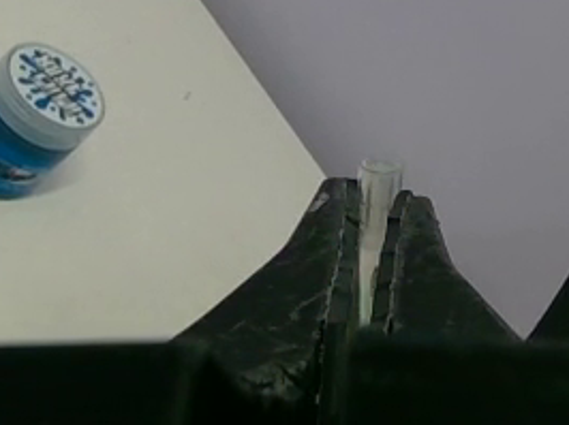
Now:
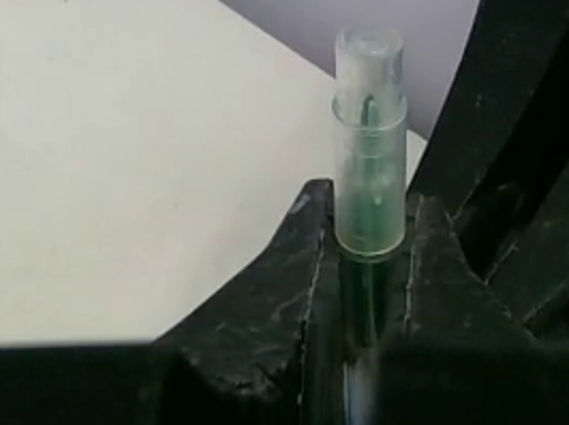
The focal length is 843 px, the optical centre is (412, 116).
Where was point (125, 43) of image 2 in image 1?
[222, 154]
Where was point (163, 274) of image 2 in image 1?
hidden
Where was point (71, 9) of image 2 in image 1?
[188, 108]
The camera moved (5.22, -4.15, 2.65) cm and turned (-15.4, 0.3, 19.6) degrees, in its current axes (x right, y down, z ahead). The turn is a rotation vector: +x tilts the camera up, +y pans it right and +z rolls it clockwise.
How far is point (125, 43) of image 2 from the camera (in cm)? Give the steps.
In image 1: (222, 154)
Lens distortion: small
Without the rotation = (222, 154) rotated by (15.4, -0.3, -19.6) degrees = (200, -7)
Parallax in x = 200 − 125 = 75 px
Pixels from centre = 200 − 412 = -212 px
Depth = (focal length × move right − pixels from centre × move ahead) / parallax = (843 × 5.22 − (-212) × 2.65) / 75 = (4400.46 − (-561.8)) / 75 = 4962.26 / 75 = 66.2 cm
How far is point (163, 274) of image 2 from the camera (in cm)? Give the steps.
In image 1: hidden, so can't triangulate
Depth ≈ 51.5 cm
